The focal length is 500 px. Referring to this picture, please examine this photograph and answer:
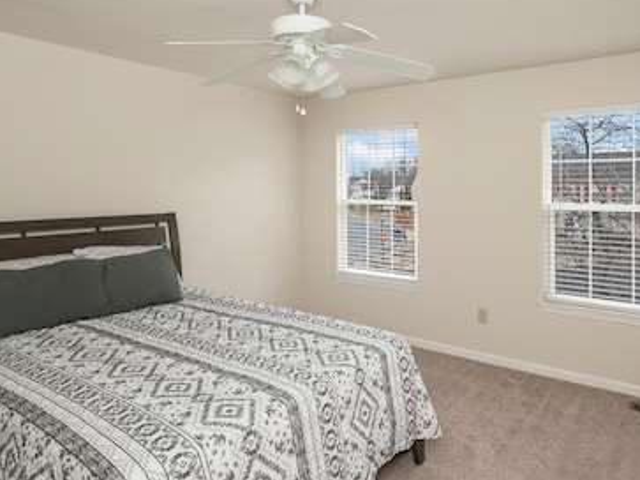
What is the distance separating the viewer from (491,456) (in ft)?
8.72

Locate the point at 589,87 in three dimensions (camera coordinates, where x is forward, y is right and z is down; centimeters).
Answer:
(339, 194, -109)

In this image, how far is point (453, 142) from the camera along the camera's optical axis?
4109mm

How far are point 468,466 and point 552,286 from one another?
1.76 metres

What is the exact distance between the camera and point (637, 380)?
3357 mm

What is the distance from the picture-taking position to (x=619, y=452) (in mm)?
2646

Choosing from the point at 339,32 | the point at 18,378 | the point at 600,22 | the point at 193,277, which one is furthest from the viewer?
the point at 193,277

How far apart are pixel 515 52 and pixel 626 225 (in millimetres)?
1448

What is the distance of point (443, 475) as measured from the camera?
8.22ft

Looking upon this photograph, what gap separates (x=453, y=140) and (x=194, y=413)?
3.15 metres

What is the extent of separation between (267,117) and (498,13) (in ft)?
8.76

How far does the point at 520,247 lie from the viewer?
380cm

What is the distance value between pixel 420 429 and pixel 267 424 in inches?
41.7

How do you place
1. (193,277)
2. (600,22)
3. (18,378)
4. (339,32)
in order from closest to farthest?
(339,32) → (18,378) → (600,22) → (193,277)

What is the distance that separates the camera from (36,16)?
2811 mm

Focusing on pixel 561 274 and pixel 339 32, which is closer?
pixel 339 32

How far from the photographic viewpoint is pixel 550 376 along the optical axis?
3.73 meters

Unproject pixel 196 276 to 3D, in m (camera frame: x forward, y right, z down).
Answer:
(4.34, -1.04, 0.30)

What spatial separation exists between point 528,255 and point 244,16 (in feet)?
8.73

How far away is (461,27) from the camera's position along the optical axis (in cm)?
279

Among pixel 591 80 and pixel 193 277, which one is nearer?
pixel 591 80

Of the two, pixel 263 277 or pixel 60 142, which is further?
pixel 263 277

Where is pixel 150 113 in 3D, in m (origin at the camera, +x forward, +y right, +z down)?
(3.92, -1.30, -0.99)
